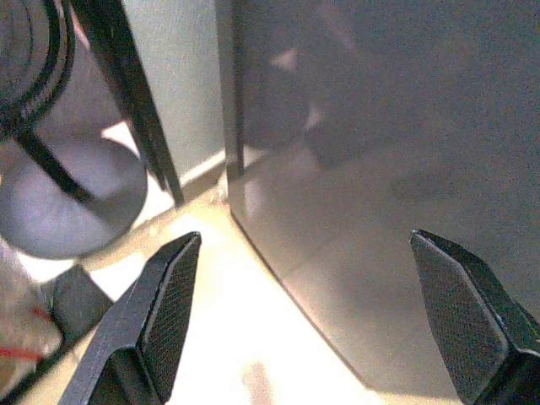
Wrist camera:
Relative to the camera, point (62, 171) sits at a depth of 29 inches.
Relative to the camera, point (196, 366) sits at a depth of 27 inches.
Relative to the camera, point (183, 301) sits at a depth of 4 inches.
